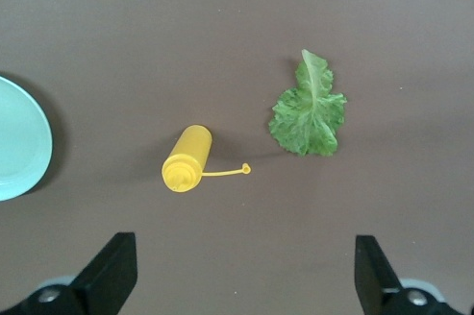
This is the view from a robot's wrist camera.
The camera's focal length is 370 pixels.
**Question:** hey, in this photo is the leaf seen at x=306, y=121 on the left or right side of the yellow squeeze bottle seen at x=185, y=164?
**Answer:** right

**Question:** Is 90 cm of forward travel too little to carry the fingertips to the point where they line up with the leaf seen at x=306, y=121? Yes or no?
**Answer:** no

